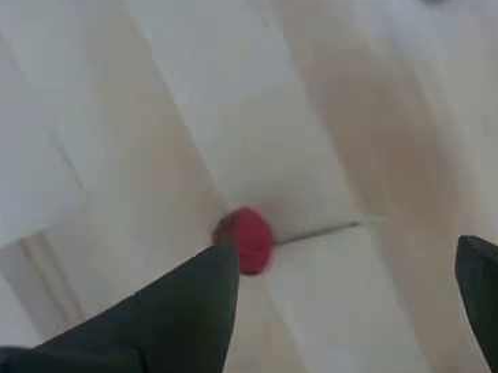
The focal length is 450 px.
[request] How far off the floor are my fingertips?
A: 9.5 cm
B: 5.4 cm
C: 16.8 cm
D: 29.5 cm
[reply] B: 5.4 cm
